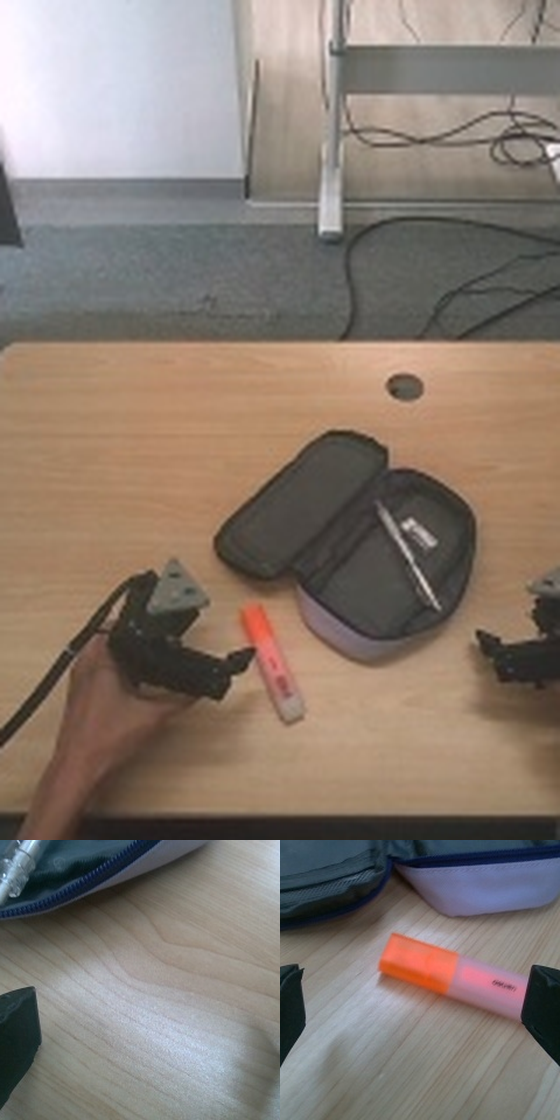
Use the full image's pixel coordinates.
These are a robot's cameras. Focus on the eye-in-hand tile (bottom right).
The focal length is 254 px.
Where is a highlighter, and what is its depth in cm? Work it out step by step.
Pixel: (454, 976)
Edge pixels: (447, 996), (461, 956)
Size in the image = sqrt((461 - 447)^2 + (996 - 956)^2) = 42 px
Real size ≈ 2.3 cm
Depth = focal length * real size / size in the image = 254 * 2.3 / 42 = 13.9 cm
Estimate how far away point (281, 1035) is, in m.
0.080
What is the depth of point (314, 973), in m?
0.148
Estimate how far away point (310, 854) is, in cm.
15.9
